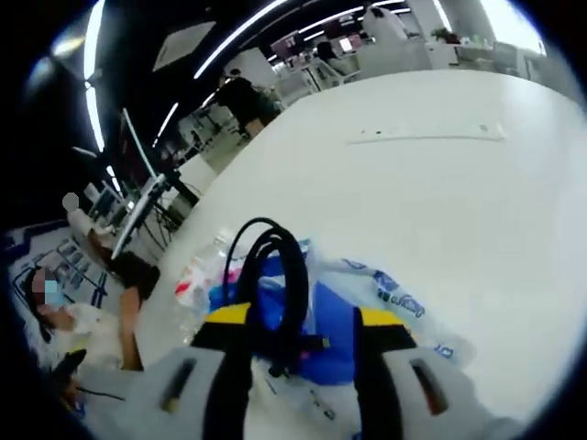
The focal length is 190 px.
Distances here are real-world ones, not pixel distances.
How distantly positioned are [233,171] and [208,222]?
8.30 inches

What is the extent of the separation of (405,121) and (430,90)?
0.229 m

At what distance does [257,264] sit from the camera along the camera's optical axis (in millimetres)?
175

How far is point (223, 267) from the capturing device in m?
0.219

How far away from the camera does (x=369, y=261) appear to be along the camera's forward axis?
16.7 cm

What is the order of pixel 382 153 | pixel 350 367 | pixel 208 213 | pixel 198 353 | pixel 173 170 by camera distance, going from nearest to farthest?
pixel 198 353 → pixel 350 367 → pixel 382 153 → pixel 208 213 → pixel 173 170

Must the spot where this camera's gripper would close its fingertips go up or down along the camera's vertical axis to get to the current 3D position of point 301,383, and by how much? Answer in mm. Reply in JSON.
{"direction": "down", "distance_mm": 70}

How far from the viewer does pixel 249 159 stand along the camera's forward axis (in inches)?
21.48

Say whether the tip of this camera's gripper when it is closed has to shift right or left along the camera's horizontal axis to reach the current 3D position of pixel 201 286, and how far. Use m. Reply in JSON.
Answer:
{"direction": "left", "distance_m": 0.128}

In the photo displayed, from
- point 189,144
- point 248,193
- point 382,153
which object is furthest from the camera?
point 189,144

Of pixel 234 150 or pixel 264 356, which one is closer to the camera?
pixel 264 356

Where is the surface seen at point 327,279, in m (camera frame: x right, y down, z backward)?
(0.024, 0.051, -0.166)

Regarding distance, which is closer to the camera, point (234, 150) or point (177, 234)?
point (177, 234)

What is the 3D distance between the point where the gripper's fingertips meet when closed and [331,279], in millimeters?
40

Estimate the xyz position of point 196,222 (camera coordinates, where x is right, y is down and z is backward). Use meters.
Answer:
(-0.270, 0.000, -0.447)

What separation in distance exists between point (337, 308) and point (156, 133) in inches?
257.61

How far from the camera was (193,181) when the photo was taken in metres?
1.608

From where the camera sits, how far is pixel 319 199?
25.9 centimetres

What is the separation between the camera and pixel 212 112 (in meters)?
4.565

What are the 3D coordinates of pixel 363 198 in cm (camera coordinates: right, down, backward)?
(7.5, -2.9, -22.0)

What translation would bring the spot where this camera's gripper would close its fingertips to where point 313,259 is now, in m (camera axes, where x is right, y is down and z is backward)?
(0.001, -0.018, -0.062)

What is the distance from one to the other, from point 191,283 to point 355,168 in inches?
10.58

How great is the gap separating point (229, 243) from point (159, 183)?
0.339 m

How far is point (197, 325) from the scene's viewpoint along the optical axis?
21.4 centimetres

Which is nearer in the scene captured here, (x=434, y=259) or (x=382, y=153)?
(x=434, y=259)

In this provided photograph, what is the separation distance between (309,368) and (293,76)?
284.6cm

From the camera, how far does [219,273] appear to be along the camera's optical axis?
21.3cm
